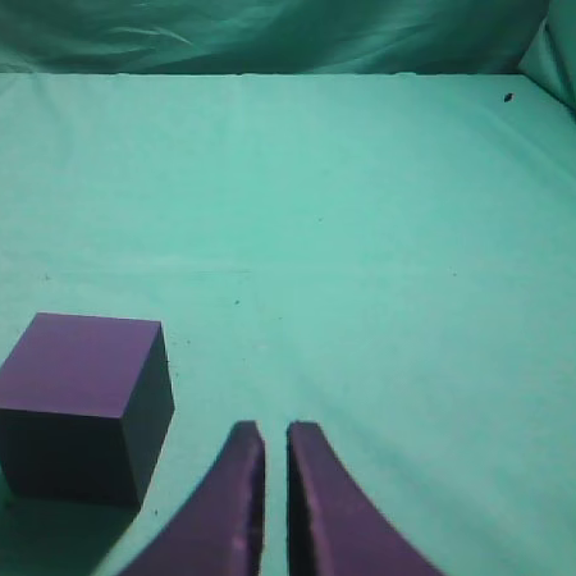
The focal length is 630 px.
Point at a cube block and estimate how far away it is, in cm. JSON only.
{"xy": [78, 407], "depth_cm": 22.3}
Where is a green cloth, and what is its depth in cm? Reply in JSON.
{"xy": [401, 256], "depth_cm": 38.8}
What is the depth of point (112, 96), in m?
0.617
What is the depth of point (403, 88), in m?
0.617
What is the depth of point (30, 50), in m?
0.680
